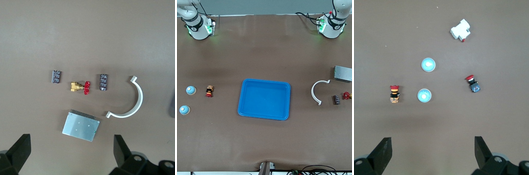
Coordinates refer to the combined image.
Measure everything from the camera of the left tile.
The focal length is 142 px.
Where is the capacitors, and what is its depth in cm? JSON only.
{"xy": [57, 76], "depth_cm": 53.4}
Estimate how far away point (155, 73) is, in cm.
56.3
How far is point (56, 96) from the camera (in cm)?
57.9
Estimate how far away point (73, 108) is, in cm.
59.1
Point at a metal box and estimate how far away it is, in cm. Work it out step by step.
Position in the image: (80, 126)
Edges: (65, 120), (96, 131)
Span in pixels = sqrt((96 - 65)^2 + (131 - 120)^2) = 33 px
Actual span: about 13.2 cm
Distance from the camera = focal length * actual span / span in pixels = 142 * 13.2 / 33 = 56.8 cm
